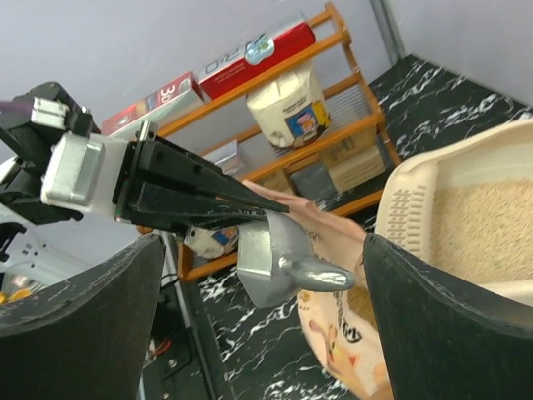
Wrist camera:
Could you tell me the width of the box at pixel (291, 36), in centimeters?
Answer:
My estimate is 5.2 cm.
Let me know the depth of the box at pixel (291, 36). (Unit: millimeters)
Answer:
About 565 mm from the camera.
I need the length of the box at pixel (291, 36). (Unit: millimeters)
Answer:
That's around 184 mm.
